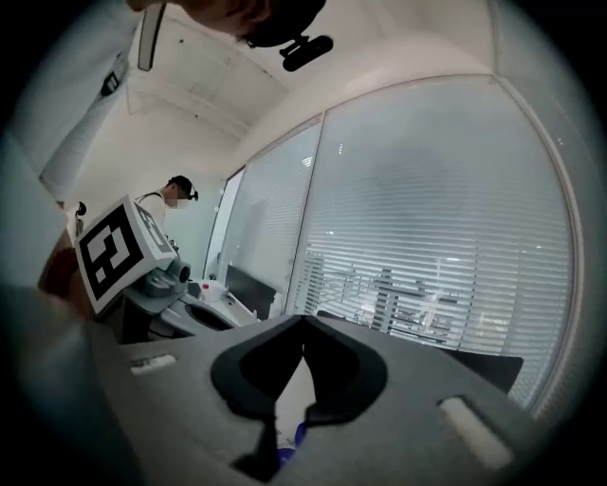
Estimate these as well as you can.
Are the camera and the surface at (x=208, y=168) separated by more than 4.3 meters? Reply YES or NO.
NO
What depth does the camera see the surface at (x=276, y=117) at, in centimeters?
140.5 centimeters
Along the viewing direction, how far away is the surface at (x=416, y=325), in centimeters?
34.5 centimeters
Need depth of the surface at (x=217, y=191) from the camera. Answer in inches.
86.4 inches
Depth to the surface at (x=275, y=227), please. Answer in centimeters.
93.4 centimeters
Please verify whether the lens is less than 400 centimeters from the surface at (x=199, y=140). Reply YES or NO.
YES
